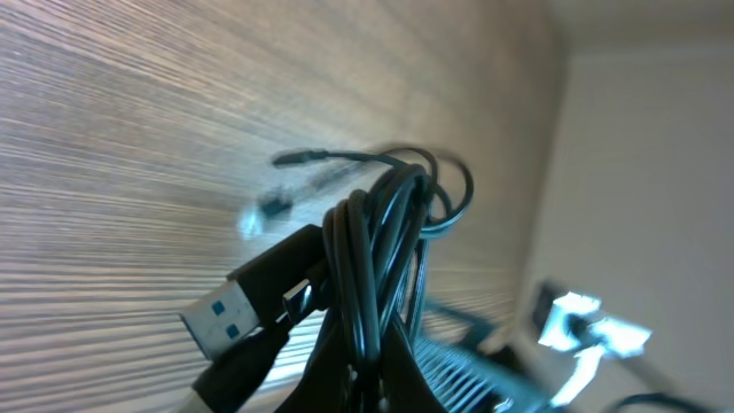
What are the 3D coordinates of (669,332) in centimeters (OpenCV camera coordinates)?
(58.0, 23.9, 70.7)

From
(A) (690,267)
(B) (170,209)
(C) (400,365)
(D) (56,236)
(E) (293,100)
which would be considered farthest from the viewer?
(A) (690,267)

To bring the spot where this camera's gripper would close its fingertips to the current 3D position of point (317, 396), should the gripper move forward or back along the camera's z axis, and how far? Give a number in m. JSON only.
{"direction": "back", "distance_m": 0.037}

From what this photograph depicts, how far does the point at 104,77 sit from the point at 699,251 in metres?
0.93

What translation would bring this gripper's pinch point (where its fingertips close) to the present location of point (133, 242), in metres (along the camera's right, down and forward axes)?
(-0.155, -0.010, 0.150)

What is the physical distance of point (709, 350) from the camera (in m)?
0.67

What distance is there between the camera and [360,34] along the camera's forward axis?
0.36 meters

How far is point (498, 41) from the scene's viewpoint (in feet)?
1.90

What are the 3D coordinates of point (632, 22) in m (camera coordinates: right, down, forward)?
(0.507, -0.355, 0.705)

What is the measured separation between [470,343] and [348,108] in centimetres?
24.5

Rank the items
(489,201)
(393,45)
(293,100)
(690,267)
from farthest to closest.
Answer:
(690,267)
(489,201)
(393,45)
(293,100)

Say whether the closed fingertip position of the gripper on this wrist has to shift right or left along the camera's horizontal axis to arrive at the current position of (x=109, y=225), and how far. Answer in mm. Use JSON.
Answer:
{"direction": "left", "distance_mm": 162}

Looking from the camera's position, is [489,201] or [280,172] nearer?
[280,172]

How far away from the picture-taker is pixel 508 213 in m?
0.72

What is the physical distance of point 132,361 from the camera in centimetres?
25.6

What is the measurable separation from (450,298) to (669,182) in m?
0.53

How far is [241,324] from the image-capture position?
0.10m

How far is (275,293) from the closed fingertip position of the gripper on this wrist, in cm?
2.7

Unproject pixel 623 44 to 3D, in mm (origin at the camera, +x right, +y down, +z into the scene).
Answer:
(539, -345, 776)

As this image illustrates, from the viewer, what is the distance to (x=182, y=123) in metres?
0.26

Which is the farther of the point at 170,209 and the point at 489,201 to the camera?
the point at 489,201

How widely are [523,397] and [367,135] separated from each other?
27.5cm

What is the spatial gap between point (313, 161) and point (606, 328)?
0.26m

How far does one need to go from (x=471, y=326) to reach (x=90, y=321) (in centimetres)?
28.8

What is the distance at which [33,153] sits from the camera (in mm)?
202

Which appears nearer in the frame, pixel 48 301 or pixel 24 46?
pixel 24 46

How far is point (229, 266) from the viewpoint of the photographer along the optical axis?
0.986ft
